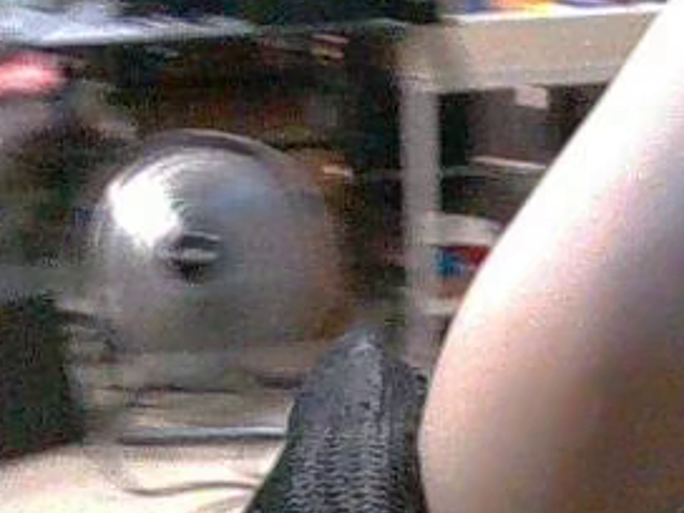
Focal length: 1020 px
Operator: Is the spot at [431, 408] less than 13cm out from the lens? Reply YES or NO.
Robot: YES
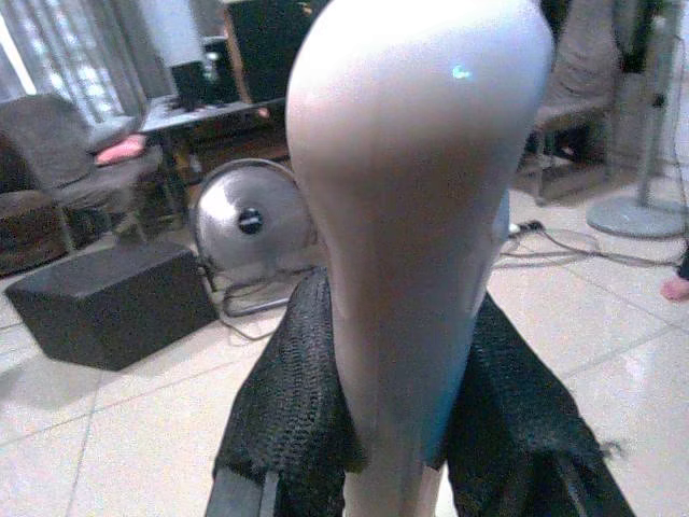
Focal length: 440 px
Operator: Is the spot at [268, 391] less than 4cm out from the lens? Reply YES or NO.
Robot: NO
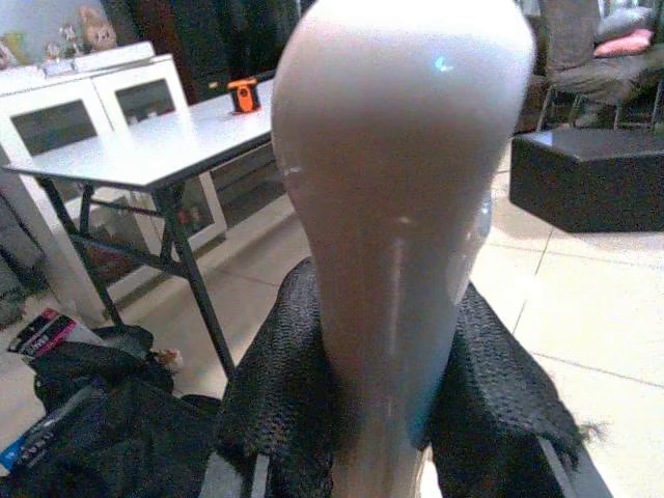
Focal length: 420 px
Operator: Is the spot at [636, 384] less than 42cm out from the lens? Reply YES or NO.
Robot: NO
